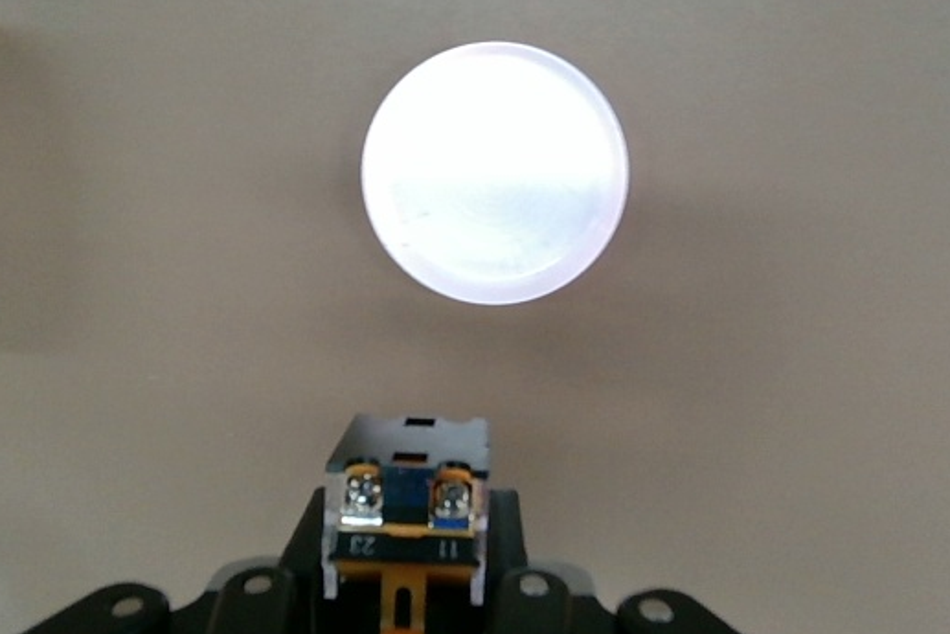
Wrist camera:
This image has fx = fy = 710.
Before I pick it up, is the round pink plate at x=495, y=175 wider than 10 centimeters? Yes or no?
Yes
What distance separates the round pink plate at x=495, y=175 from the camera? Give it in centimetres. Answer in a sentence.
I'd say 51.3 centimeters.
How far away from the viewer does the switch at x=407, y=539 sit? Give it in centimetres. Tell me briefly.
About 11.8 centimeters from the camera.
